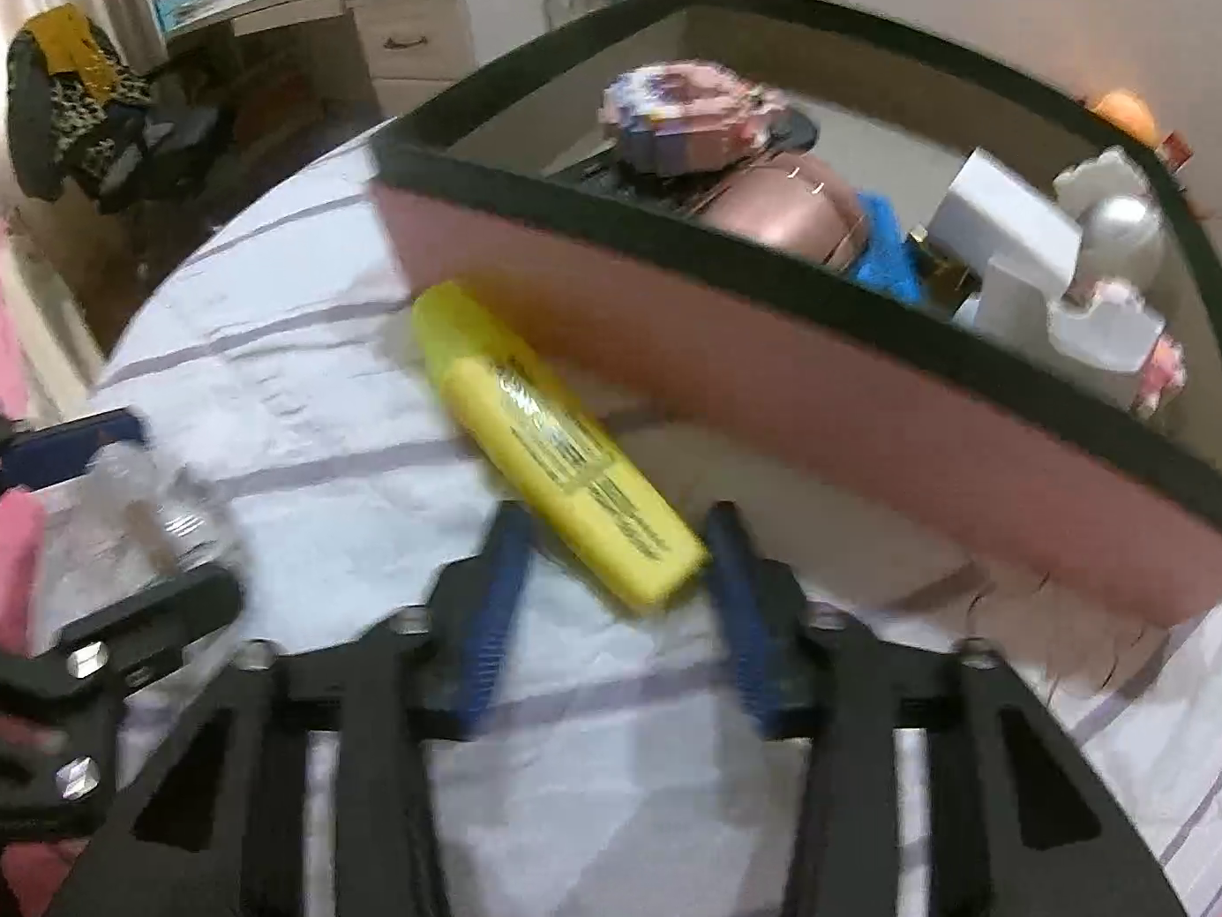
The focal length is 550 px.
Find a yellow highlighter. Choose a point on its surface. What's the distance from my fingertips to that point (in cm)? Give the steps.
Where the fingertips would meet: at (617, 530), depth ≈ 12.9 cm
Yellow highlighter: at (532, 428), depth ≈ 11.7 cm
Forward = object depth - fingertip depth = 11.7 - 12.9 = -1.2 cm
Right of the fingertips ≈ -1.9 cm
Down from the fingertips ≈ -2.6 cm
Straight-line distance = √(forward² + right² + down²) = √((-1.2)² + (-1.9)² + (-2.6)²) = 3.4 cm
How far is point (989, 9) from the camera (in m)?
0.681
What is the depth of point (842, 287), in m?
0.083
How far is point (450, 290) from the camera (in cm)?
14.0
